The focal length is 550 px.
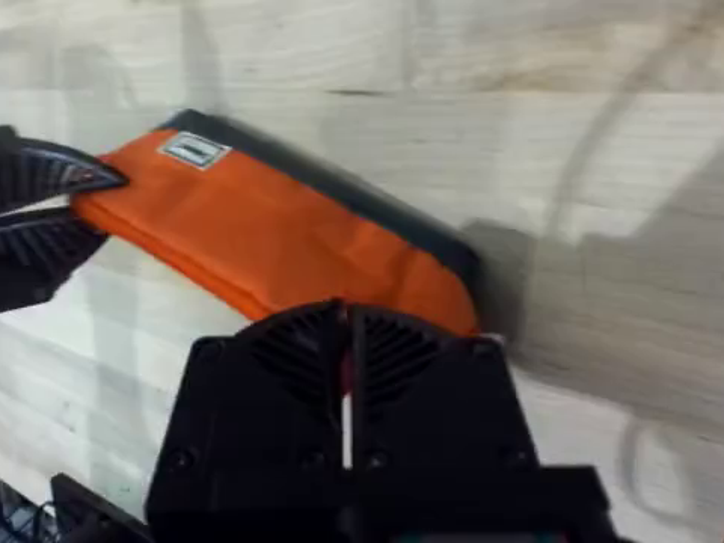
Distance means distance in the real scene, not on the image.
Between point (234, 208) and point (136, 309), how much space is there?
0.720 ft

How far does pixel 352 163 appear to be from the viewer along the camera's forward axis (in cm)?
29.5

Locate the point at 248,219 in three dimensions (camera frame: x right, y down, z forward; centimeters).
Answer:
(-5.2, -2.4, 25.2)

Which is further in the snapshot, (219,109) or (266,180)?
(219,109)

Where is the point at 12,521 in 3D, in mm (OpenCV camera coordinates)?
(-1929, 1382, 2996)

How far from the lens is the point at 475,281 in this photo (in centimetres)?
27.4

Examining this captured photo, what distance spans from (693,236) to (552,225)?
53mm

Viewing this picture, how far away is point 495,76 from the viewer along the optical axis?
24.6 cm

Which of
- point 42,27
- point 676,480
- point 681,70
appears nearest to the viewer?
point 681,70

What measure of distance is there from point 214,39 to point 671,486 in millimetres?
331

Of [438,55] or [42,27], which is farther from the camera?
[42,27]

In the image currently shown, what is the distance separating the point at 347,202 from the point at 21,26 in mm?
333

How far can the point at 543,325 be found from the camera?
26.4 centimetres

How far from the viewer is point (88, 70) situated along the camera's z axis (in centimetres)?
39.0

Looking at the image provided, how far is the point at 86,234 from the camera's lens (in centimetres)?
28.3

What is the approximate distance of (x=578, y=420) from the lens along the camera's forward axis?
0.27 meters

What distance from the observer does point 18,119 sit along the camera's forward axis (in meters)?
0.45

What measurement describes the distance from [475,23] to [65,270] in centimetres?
23.5

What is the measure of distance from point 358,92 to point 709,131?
0.15m

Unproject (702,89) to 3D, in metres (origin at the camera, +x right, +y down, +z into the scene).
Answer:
(0.126, -0.068, 0.209)

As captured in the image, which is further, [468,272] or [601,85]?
[468,272]

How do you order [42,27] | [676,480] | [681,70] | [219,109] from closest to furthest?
1. [681,70]
2. [676,480]
3. [219,109]
4. [42,27]

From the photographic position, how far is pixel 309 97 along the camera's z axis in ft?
0.98
